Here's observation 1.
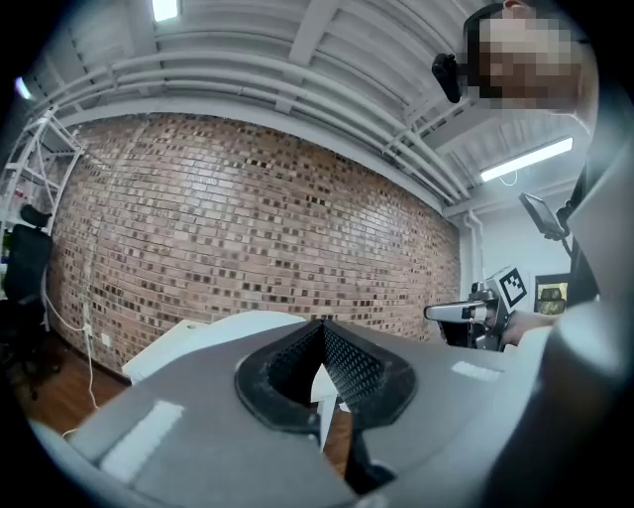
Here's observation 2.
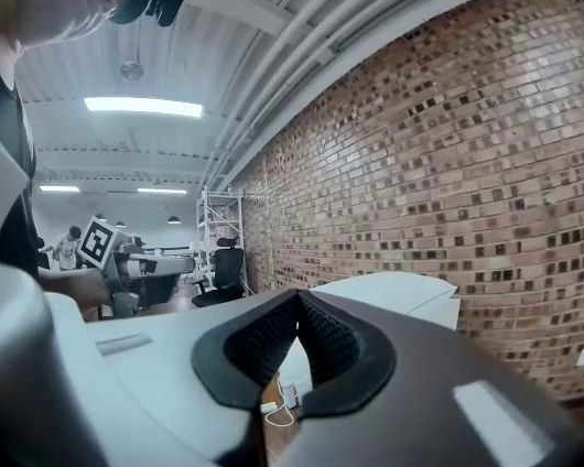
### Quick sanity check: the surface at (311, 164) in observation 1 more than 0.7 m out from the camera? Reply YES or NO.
YES.

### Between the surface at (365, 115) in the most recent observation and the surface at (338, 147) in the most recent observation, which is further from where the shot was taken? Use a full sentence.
Between the surface at (338, 147) in the most recent observation and the surface at (365, 115) in the most recent observation, the more distant from the lens is the surface at (338, 147) in the most recent observation.

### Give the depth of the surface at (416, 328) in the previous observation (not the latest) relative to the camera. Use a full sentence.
Measured from the camera, the surface at (416, 328) in the previous observation (not the latest) is 1.51 m away.

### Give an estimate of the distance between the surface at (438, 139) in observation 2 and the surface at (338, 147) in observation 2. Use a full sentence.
The surface at (438, 139) in observation 2 and the surface at (338, 147) in observation 2 sit about 0.67 m from each other.

